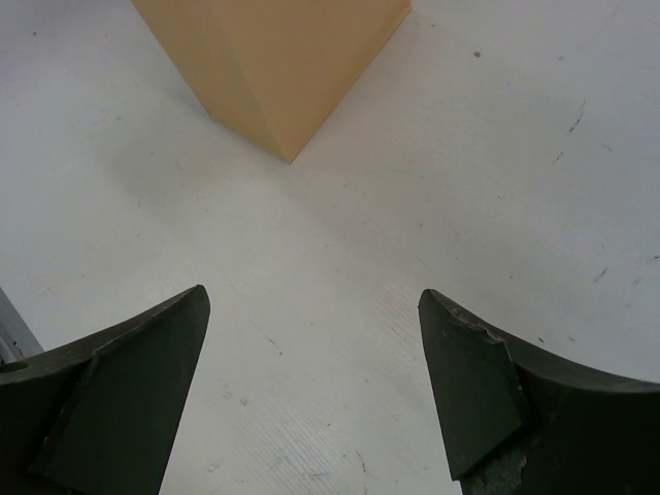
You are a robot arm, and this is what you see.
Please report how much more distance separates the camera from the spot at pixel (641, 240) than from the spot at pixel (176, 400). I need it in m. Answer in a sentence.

Depth-wise, the spot at pixel (641, 240) exceeds the spot at pixel (176, 400) by 0.187 metres.

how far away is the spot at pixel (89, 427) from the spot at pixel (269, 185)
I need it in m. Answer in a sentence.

The direct distance between the spot at pixel (269, 185) and the spot at pixel (89, 427) works out to 0.316 metres.

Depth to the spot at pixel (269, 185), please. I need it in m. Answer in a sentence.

Along the camera's viewing axis, the spot at pixel (269, 185) is 0.377 metres out.

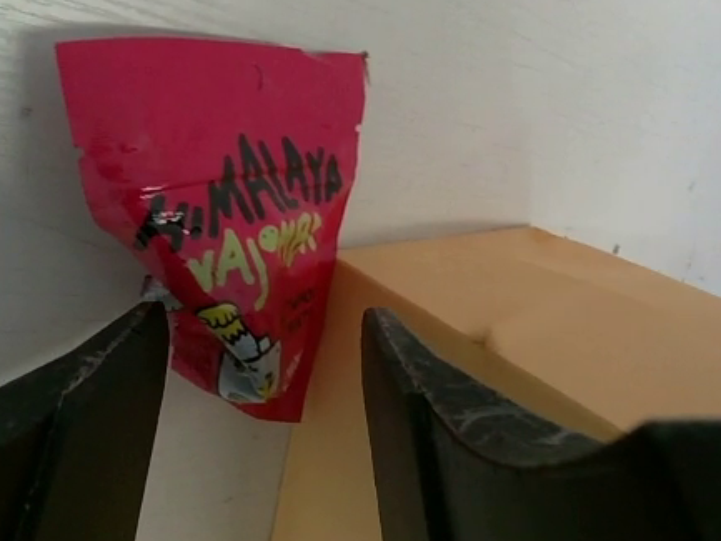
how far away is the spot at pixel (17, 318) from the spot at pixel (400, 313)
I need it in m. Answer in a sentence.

The direct distance between the spot at pixel (400, 313) and the spot at pixel (17, 318) works out to 0.091 metres.

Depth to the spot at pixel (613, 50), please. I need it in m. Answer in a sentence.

Along the camera's viewing axis, the spot at pixel (613, 50) is 0.259 metres out.

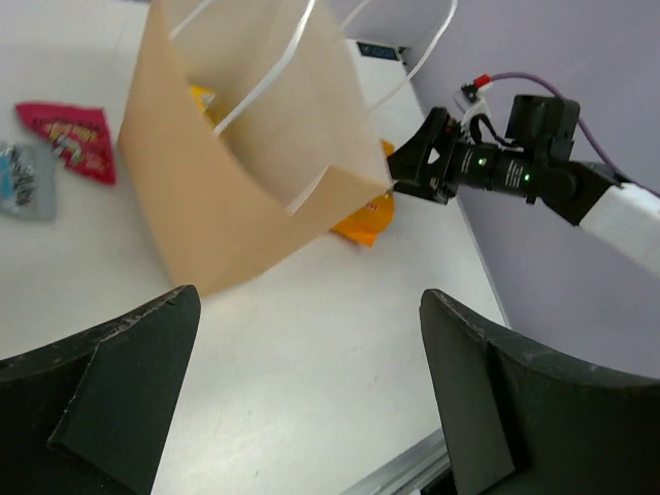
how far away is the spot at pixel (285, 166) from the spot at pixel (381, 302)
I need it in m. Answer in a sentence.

The direct distance between the spot at pixel (381, 302) and the spot at pixel (285, 166) works out to 0.277 metres.

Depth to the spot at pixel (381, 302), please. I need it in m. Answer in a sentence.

Along the camera's viewing axis, the spot at pixel (381, 302) is 0.618 metres out.

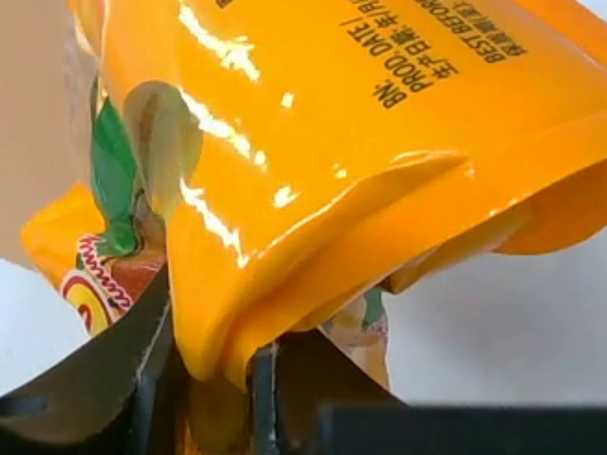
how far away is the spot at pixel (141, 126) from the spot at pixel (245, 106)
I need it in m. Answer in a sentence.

The direct distance between the spot at pixel (245, 106) and the spot at pixel (141, 126) works out to 0.024 metres.

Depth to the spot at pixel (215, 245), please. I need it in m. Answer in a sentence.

Along the camera's viewing axis, the spot at pixel (215, 245) is 0.093 metres out.

